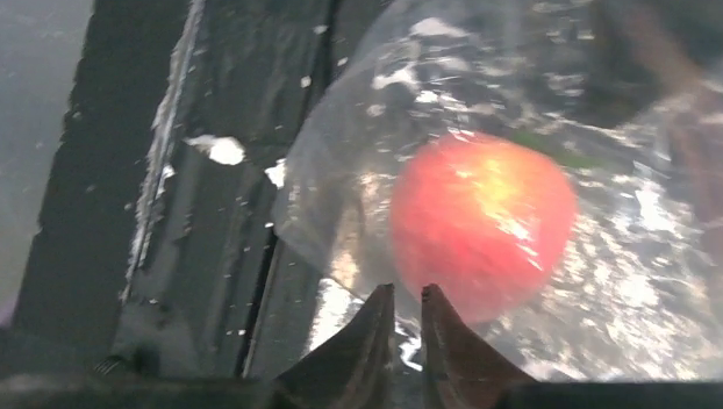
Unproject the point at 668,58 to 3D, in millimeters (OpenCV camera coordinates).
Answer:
(141, -67, 220)

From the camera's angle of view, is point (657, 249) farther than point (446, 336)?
Yes

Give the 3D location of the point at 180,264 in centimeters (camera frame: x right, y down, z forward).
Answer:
(-8.9, 3.0, 25.8)

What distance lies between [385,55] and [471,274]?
0.12 metres

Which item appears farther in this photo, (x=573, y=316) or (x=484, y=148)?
(x=573, y=316)

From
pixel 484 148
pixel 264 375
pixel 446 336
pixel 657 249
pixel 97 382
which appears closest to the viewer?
pixel 97 382

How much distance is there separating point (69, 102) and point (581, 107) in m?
0.25

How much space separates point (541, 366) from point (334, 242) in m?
0.11

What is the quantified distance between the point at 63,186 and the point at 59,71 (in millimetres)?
59

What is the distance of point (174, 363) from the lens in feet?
0.83

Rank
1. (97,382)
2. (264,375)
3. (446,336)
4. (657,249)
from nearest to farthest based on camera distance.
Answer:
(97,382)
(446,336)
(657,249)
(264,375)

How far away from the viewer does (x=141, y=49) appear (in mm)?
267

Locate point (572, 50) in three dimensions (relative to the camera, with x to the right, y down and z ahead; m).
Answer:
(0.098, -0.071, 0.227)

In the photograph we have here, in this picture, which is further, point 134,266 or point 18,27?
point 18,27

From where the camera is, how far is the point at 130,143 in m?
0.26

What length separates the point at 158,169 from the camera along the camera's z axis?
0.26 m

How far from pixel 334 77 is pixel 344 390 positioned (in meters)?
0.20

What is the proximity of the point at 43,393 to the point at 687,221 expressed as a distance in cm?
24.6

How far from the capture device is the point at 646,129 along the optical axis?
22.0 cm

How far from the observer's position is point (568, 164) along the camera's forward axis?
0.23m

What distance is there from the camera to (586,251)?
8.69 inches

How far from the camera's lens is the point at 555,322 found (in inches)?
8.70

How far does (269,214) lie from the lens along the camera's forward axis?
0.25 meters
